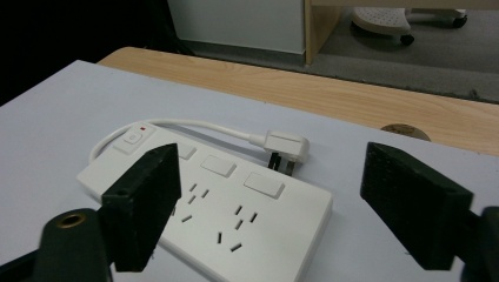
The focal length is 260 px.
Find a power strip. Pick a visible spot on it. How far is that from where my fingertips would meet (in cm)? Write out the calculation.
Where the fingertips would meet: at (269, 155), depth ≈ 11.2 cm
Power strip: at (248, 220), depth ≈ 17.6 cm
Ahead = object depth - fingertip depth = 17.6 - 11.2 = 6.4 cm
Right of the fingertips ≈ -0.9 cm
Down from the fingertips ≈ 4.8 cm
Total distance = √(ahead² + right² + down²) = √(6.4² + (-0.9)² + 4.8²) = 8.1 cm
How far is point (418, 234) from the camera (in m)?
0.07
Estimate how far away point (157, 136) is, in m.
0.25
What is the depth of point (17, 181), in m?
0.28
